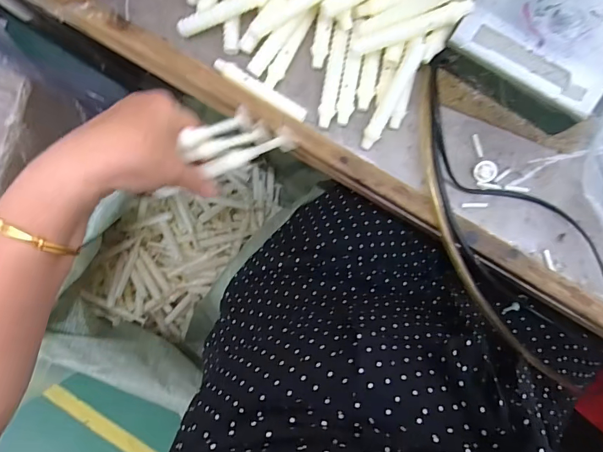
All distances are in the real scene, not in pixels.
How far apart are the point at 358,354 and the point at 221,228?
530 mm

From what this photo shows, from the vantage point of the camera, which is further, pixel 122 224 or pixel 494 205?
pixel 122 224

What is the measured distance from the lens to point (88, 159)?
236 mm

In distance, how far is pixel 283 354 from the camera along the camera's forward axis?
311 mm

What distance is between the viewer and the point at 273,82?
14.11 inches

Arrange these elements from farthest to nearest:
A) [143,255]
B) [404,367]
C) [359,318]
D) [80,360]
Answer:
[143,255] → [80,360] → [359,318] → [404,367]

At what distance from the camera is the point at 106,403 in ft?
3.365

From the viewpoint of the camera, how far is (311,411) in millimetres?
261

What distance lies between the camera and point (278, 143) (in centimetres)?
31.1

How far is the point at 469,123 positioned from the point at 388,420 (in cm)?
25.5

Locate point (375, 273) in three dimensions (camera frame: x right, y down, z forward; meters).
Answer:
(0.080, 0.051, 0.431)

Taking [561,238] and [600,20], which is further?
[561,238]

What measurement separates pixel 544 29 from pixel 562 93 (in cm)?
5.1

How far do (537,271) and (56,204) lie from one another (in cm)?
35.3

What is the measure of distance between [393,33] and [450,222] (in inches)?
6.36

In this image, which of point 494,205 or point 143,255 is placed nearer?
point 494,205

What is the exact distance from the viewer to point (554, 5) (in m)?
0.303

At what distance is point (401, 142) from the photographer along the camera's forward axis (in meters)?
0.359

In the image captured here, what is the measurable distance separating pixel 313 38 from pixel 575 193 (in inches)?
10.41

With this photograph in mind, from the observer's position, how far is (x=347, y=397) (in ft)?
0.877

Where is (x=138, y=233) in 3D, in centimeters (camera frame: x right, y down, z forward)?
(-29.9, 1.4, 72.9)

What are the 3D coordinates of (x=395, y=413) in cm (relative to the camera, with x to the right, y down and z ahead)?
(6.2, 12.3, 25.9)

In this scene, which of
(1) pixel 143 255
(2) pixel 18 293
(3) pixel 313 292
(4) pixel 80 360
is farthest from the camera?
(1) pixel 143 255
